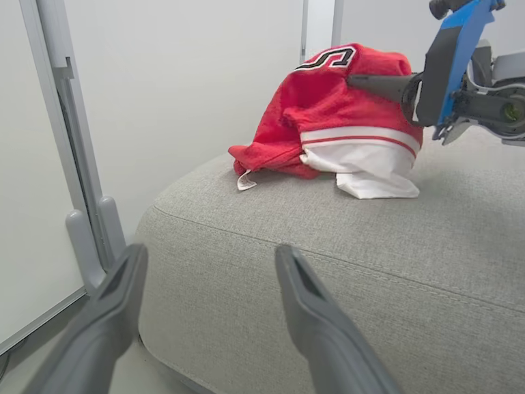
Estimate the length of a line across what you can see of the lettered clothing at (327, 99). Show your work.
True size ≈ 13.6 cm
Edge pixels: (323, 171), (331, 46)
Apparent size = √((331 - 323)² + (171 - 46)²) = 125 px
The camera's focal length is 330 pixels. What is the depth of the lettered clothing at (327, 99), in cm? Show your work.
Distance = focal length × true size / apparent size = 330 × 13.6 / 125 = 35.9 cm
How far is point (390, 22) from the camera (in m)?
0.91
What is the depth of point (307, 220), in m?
0.32
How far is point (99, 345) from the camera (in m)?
0.07
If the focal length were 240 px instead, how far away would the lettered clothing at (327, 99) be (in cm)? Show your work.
Distance = focal length × true size / apparent size = 240 × 13.6 / 125 = 26.1 cm
